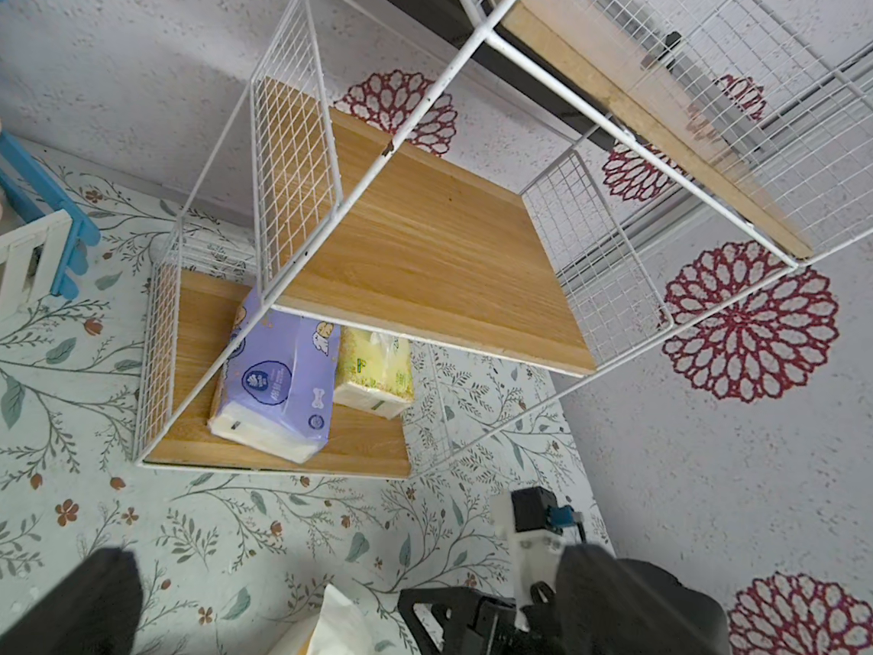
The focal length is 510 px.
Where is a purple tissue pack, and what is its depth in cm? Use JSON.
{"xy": [277, 377], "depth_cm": 46.3}
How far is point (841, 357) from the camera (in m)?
0.614
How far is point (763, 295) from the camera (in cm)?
69.6
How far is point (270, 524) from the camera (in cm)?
46.2
